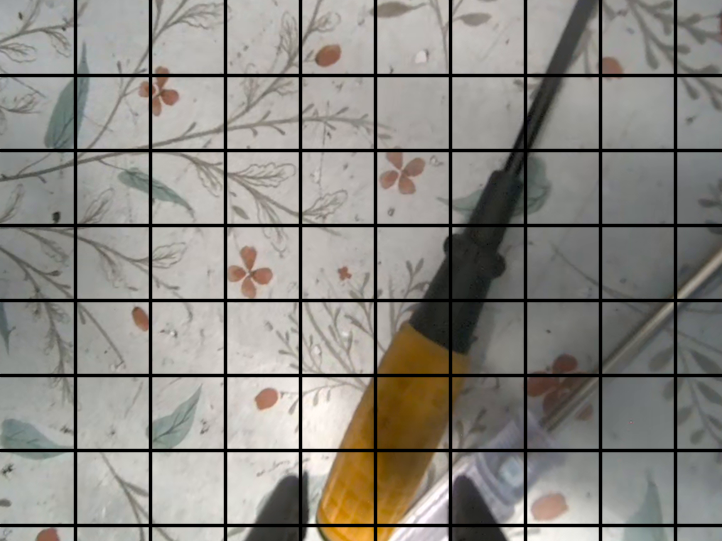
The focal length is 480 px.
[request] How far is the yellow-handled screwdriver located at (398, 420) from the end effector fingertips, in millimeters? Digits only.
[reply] 21
